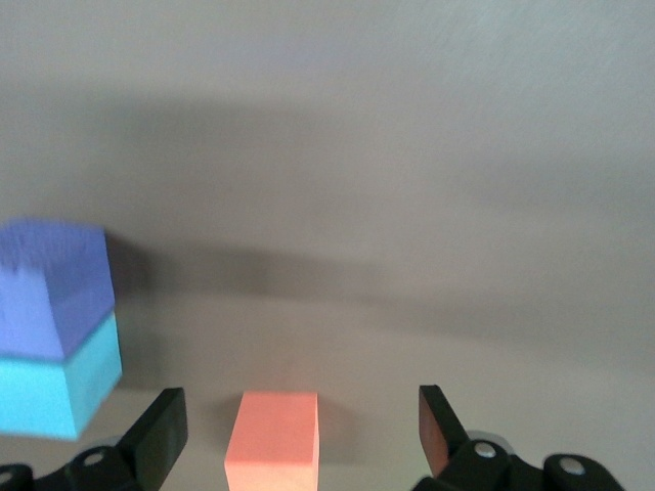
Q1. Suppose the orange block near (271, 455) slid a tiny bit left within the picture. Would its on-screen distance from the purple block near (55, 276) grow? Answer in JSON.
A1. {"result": "no"}

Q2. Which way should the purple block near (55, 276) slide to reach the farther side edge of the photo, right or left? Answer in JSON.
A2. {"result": "right"}

